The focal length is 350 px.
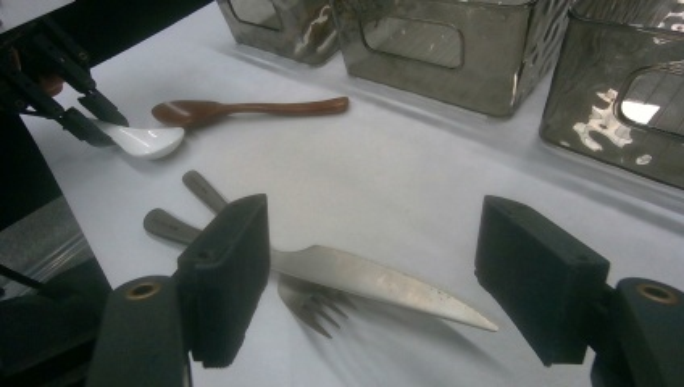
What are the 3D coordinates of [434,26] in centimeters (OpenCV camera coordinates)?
(5.9, -10.5, 22.0)

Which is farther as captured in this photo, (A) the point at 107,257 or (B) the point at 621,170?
(A) the point at 107,257

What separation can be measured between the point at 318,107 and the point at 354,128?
3.8 cm

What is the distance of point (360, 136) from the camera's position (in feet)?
0.855

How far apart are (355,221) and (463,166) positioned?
7.7 cm

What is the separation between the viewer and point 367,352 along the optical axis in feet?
0.538

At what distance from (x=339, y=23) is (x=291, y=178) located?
130 mm

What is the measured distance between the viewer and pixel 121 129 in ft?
0.988

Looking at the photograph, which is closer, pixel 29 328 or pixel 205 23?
pixel 29 328

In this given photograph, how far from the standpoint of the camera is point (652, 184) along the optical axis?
0.184 metres

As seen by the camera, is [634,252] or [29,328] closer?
[634,252]

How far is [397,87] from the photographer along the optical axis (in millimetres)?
282

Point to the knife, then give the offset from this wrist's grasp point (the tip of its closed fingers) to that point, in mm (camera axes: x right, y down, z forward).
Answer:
(379, 282), offset (9, 36, 53)

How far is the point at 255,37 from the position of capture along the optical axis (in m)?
0.375

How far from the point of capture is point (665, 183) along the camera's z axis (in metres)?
0.178

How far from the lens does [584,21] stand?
156 millimetres

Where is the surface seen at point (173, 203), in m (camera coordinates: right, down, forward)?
(-0.125, 0.008, 0.259)

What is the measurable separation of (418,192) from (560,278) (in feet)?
0.485
